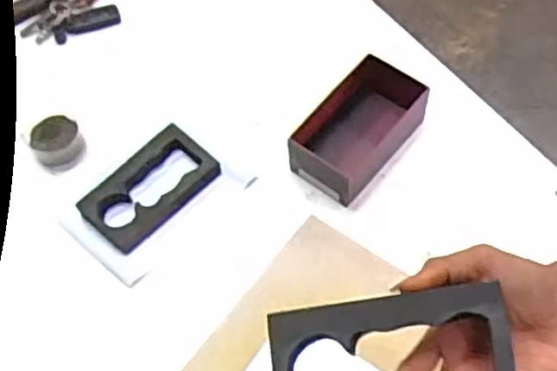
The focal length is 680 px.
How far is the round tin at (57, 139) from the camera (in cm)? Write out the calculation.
Opposite edges: (28, 143), (85, 143)
Actual size ~ 6.8 cm
Size in pixels = 85 - 28 = 57 px
Depth = focal length * actual size / size in pixels = 680 * 6.8 / 57 = 81.1 cm
